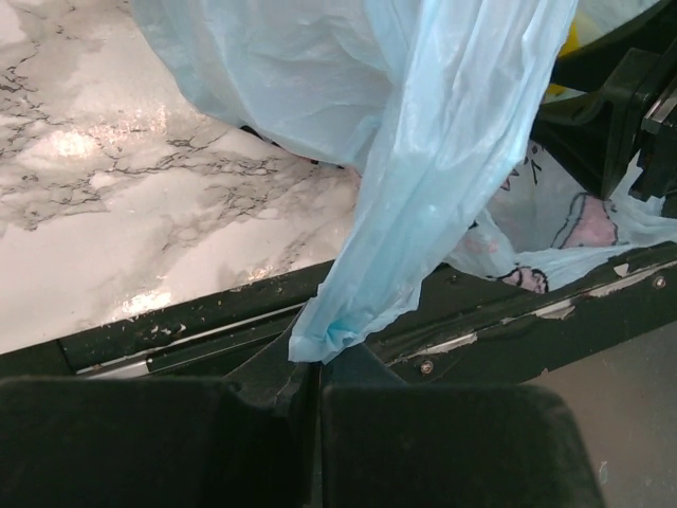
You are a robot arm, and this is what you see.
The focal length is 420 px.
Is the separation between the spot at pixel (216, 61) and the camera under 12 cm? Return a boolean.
False
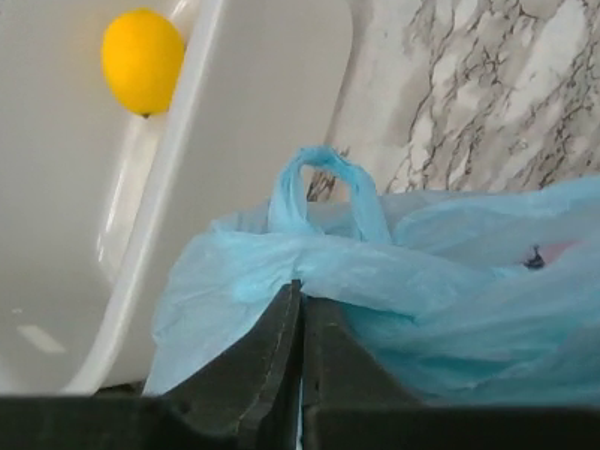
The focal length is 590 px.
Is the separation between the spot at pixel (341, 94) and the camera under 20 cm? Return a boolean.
False
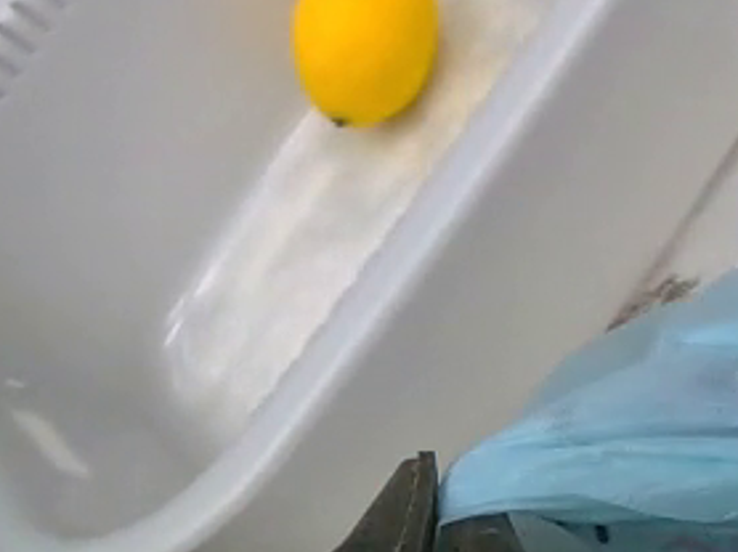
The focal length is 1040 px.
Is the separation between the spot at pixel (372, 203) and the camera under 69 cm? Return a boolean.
True
